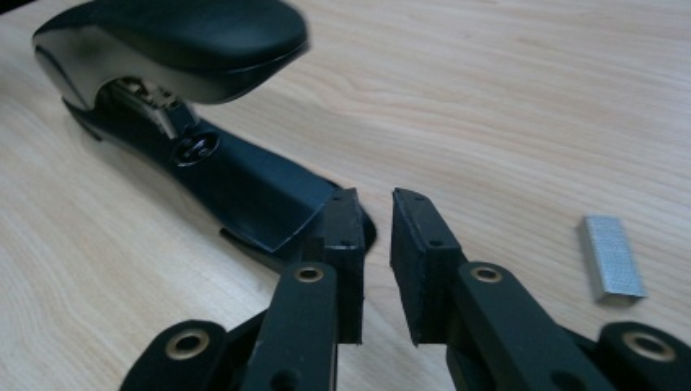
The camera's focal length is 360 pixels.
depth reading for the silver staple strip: 13.4 cm
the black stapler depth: 12.7 cm
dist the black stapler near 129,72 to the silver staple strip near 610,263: 19.3 cm
